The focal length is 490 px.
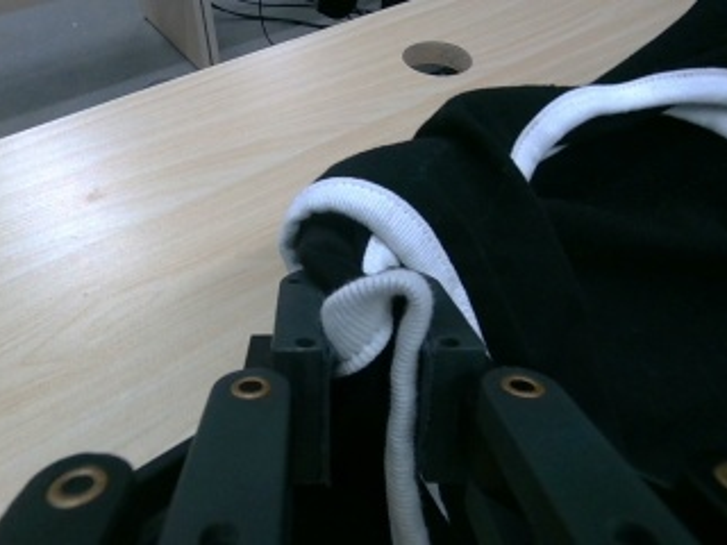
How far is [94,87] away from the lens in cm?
164.7

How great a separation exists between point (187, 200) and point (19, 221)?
0.09 m

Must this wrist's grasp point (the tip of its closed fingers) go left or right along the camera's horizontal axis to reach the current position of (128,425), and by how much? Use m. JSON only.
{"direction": "left", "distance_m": 0.090}

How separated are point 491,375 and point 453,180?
0.07 metres

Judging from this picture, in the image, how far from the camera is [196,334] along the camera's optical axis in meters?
0.21

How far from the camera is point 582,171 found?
0.20m

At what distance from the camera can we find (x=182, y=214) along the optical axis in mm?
255

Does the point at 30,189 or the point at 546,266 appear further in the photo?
the point at 30,189

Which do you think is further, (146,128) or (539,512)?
(146,128)

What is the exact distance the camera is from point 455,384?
0.08m

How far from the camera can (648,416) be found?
18.1 centimetres

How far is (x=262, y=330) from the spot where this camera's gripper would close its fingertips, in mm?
111

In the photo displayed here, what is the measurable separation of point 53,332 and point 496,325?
0.612 ft

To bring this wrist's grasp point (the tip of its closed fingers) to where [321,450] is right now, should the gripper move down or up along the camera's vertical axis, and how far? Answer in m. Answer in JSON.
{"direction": "down", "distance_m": 0.021}

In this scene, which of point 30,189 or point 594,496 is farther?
point 30,189

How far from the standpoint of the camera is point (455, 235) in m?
0.13

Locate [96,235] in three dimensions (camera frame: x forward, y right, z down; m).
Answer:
(0.243, -0.138, -0.019)

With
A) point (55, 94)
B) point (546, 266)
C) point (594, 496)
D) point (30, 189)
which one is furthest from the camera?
point (55, 94)

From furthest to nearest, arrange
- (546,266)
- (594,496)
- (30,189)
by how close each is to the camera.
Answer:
(30,189)
(546,266)
(594,496)

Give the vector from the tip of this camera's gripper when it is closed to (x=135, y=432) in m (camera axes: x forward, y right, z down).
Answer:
(0.068, -0.087, 0.054)

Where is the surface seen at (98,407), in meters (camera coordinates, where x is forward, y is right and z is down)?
(0.187, -0.106, 0.054)

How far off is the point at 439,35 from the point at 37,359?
1.171ft

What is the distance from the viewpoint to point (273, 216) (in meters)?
0.26

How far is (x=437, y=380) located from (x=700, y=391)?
15.3 centimetres

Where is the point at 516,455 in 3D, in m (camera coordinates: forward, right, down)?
(0.061, 0.018, 0.022)

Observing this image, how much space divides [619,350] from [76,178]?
0.28 m

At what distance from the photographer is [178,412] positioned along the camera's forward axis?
18.9cm
